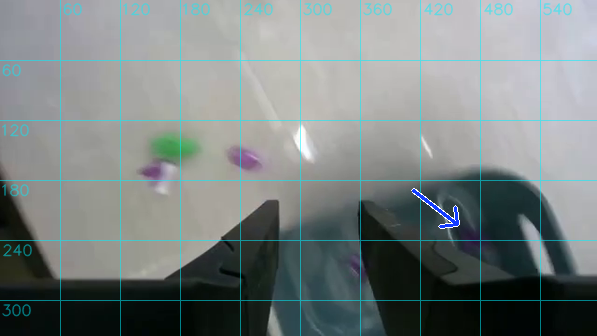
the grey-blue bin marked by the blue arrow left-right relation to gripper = right
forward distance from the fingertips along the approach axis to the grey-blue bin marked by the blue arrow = 2.8 inches
